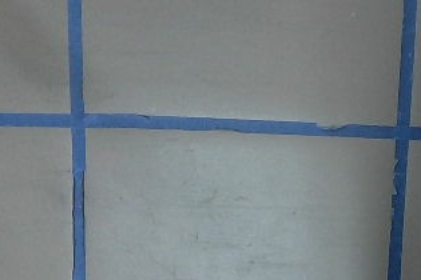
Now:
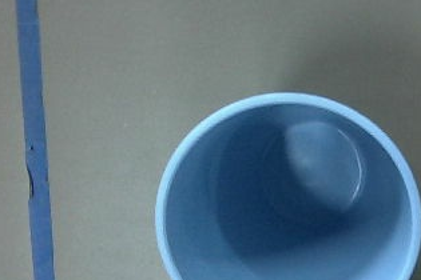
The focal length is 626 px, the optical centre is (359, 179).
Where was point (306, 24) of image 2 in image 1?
out of view
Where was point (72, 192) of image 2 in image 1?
out of view
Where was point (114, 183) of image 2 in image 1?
out of view
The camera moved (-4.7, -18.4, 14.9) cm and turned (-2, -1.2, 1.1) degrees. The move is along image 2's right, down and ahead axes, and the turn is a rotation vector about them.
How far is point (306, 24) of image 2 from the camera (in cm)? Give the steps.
Match in image 1: out of view, so can't triangulate
Depth: about 27.5 cm
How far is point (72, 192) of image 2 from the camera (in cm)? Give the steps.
Match in image 1: out of view, so can't triangulate
Depth: about 29.0 cm
